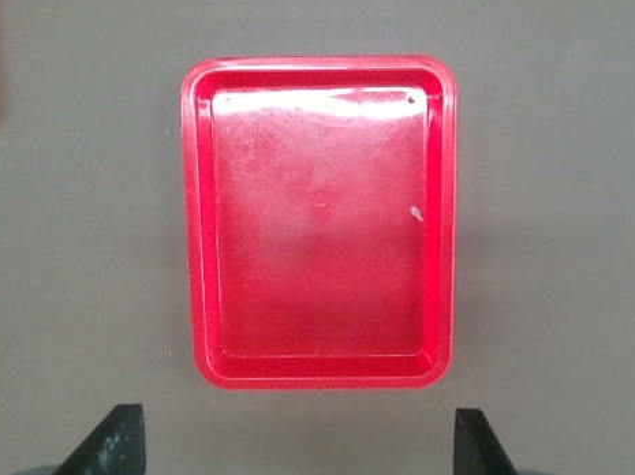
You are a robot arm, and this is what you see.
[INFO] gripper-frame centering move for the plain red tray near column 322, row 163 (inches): 0.1 to the left and 3.2 up
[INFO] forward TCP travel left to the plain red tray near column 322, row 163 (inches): 15.4
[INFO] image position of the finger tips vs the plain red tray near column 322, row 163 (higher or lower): lower
